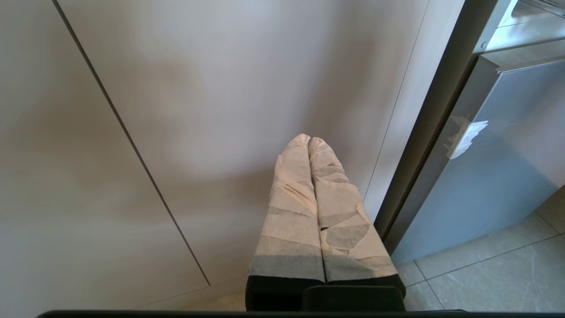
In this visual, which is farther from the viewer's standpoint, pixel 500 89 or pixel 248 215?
pixel 248 215

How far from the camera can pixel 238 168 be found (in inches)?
20.79

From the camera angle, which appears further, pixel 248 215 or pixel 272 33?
pixel 248 215

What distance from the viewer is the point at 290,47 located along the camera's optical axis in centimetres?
39.1

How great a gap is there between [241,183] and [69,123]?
0.285 metres

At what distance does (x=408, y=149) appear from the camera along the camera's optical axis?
27.06 inches

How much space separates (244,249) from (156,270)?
0.217 m

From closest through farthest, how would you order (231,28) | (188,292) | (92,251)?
(231,28), (92,251), (188,292)

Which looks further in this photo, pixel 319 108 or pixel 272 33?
pixel 319 108

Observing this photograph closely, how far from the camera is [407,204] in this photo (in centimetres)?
75.0

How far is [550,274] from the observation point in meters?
0.998

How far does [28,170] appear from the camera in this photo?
0.401 m

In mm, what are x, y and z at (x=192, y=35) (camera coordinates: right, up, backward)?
(-104, 148, -341)

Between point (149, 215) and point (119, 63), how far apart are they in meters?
0.304

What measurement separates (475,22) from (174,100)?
47.5 cm

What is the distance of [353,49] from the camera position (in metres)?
0.424

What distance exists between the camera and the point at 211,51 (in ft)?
1.188

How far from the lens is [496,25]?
45.2 centimetres

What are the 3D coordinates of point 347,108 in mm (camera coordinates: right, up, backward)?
(115, 92, -505)

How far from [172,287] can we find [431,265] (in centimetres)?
86.6

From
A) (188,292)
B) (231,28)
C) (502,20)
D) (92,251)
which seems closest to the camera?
(231,28)

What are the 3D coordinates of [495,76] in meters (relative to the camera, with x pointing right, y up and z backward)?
(0.331, 0.131, -0.445)

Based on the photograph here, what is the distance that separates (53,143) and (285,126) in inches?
12.93
